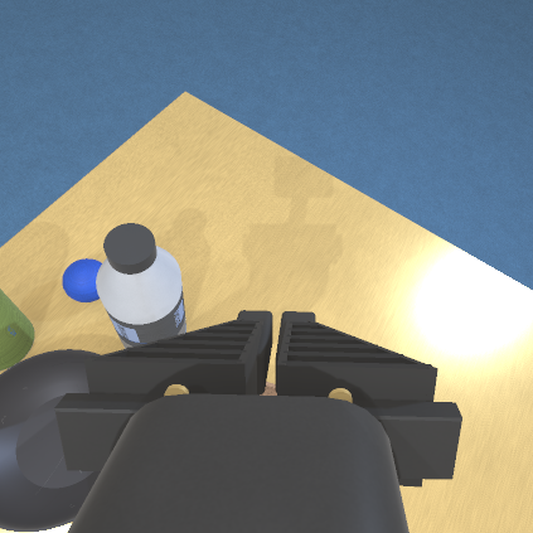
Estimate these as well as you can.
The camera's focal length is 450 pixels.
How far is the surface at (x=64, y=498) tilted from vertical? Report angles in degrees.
56

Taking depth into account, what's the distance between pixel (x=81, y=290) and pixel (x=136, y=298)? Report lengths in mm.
124

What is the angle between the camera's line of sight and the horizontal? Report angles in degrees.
62

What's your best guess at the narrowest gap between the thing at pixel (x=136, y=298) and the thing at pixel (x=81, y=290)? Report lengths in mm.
25

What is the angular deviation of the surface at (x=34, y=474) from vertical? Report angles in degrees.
89

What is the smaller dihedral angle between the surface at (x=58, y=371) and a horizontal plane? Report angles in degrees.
47

